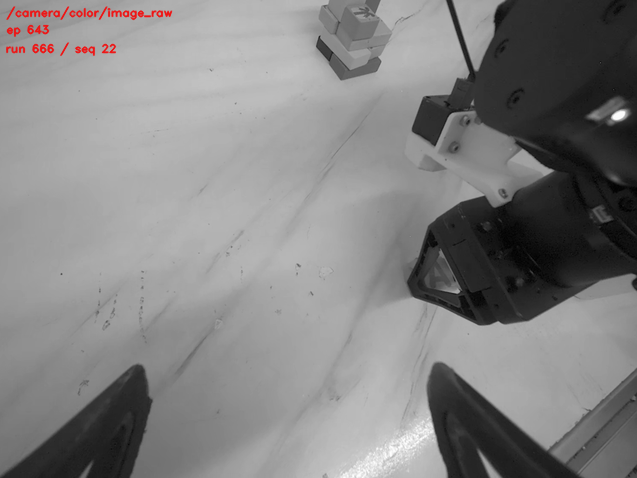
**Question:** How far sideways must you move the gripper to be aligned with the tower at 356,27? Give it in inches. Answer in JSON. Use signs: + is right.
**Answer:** {"right_in": 3.1}

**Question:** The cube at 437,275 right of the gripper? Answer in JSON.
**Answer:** {"result": true}

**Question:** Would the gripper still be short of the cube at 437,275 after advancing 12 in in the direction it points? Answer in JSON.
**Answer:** {"result": false}

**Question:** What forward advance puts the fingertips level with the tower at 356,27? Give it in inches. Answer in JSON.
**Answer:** {"result_in": 12.1}

